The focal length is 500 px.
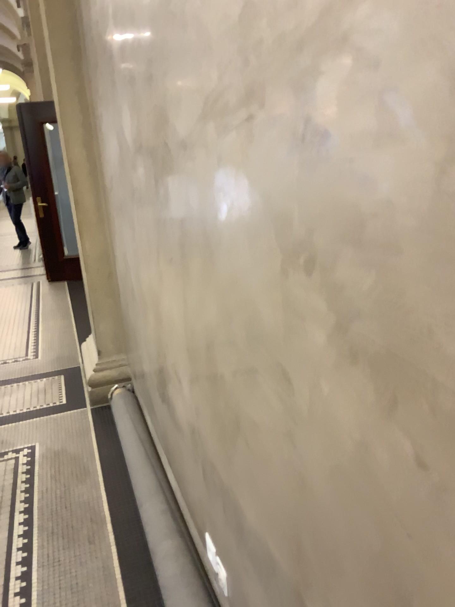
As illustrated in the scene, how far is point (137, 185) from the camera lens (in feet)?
5.88

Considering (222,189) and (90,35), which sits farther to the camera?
(90,35)

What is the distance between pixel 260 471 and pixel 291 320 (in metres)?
0.40

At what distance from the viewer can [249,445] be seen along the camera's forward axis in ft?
3.40

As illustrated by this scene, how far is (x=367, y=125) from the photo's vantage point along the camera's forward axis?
490 mm

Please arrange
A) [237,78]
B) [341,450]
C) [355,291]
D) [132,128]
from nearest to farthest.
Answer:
[355,291]
[341,450]
[237,78]
[132,128]

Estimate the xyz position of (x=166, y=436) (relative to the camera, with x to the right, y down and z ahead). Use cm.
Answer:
(-26, 55, 205)

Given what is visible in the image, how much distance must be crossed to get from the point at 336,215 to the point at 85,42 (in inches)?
98.7

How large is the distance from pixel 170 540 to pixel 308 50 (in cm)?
177

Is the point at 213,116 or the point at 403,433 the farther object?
the point at 213,116

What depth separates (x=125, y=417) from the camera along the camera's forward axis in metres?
2.72

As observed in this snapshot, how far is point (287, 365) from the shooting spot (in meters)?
0.78

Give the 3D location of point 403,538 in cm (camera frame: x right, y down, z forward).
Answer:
(19, 26, 54)

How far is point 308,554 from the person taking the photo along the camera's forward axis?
0.81m

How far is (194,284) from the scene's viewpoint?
1264 mm

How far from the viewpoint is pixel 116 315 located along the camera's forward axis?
305cm

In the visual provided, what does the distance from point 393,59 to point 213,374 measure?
89 centimetres

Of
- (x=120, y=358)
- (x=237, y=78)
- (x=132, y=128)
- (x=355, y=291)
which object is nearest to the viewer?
(x=355, y=291)

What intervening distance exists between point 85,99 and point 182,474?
2.21 metres

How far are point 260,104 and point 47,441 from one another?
8.47 ft

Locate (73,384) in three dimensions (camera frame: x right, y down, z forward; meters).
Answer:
(-1.10, 0.59, 3.54)

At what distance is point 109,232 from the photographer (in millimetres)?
2762

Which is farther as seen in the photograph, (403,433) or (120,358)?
(120,358)
